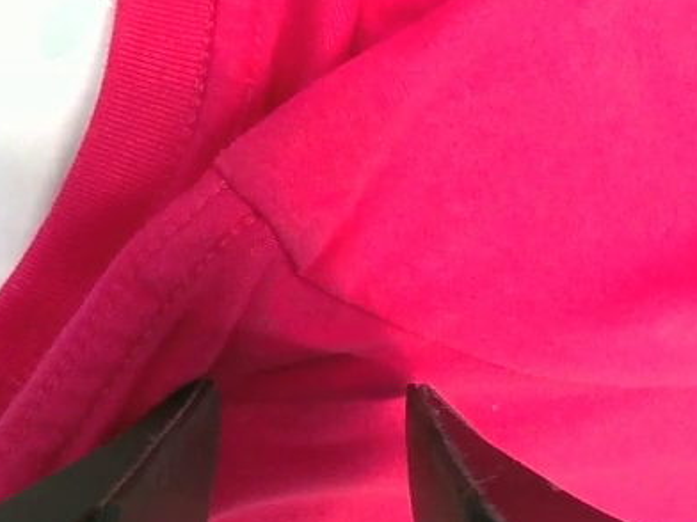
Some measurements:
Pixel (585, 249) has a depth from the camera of 162 mm.
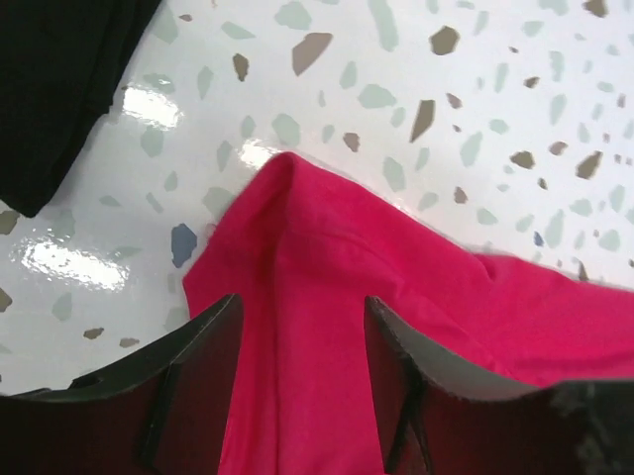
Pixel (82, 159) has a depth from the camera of 172 mm.
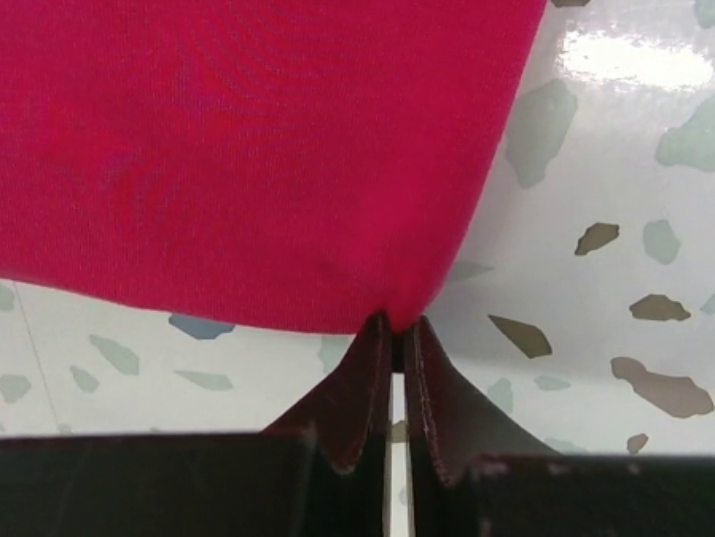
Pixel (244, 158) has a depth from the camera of 123 mm.
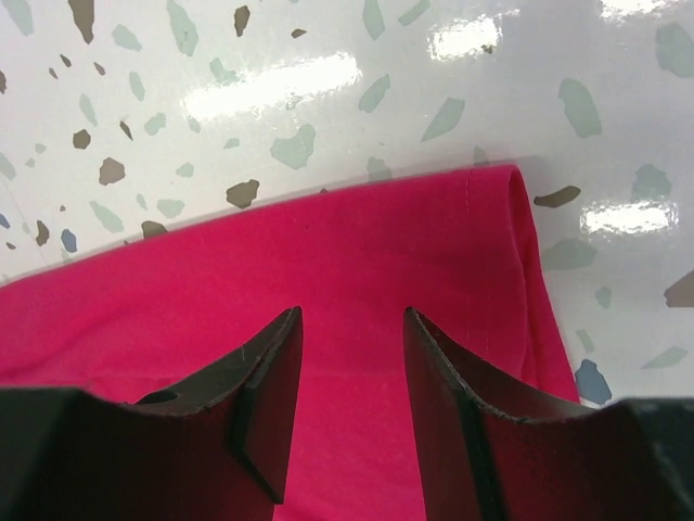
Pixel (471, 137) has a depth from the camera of 143 mm.
